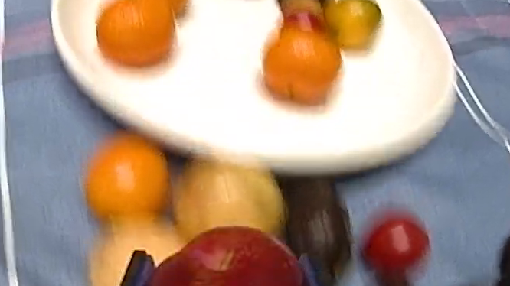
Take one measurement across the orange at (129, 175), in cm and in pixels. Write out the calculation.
True span ≈ 3.6 cm
Opposite edges: (84, 178), (168, 173)
Span in the image = sqrt((168 - 84)^2 + (178 - 173)^2) = 84 px
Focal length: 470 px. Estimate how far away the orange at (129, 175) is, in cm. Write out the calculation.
Distance from the camera = focal length * true span / span in the image = 470 * 3.6 / 84 = 20.1 cm
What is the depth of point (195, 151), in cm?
20.2
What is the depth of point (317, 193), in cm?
19.0
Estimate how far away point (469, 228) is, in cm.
22.8
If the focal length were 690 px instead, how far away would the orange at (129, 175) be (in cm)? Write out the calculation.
Distance from the camera = focal length * true span / span in the image = 690 * 3.6 / 84 = 29.6 cm
